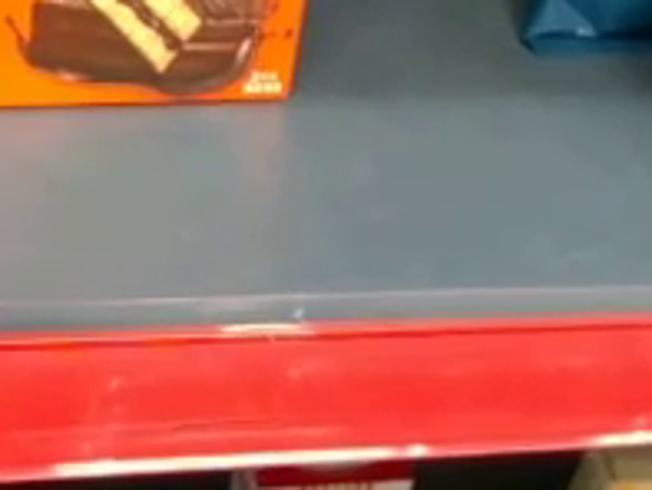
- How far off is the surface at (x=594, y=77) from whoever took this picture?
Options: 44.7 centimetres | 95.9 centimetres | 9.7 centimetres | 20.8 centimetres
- 44.7 centimetres
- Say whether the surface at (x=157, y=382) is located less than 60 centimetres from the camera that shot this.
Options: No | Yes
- Yes
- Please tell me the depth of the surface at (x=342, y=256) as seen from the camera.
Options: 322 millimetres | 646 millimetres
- 322 millimetres
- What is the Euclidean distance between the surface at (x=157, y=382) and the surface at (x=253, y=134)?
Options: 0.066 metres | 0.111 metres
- 0.111 metres
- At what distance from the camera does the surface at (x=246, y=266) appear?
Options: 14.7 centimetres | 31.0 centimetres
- 31.0 centimetres
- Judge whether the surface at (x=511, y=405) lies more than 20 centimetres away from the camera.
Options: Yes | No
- Yes
